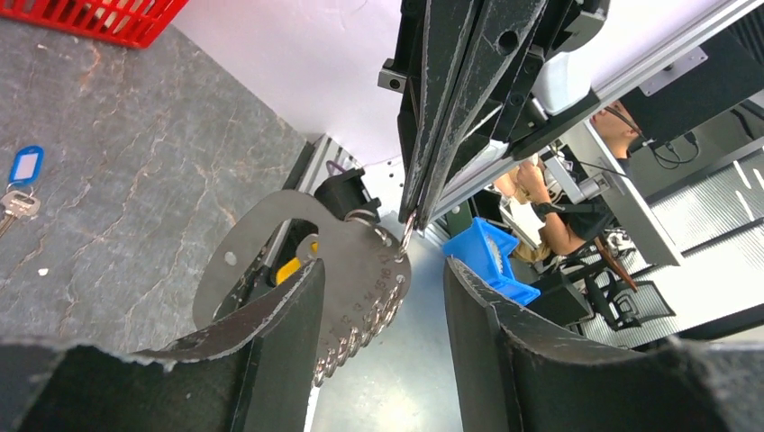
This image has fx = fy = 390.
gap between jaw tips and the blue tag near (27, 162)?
Roughly 405 millimeters.
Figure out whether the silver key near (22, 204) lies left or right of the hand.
Left.
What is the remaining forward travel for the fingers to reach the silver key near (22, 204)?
Roughly 152 millimeters.
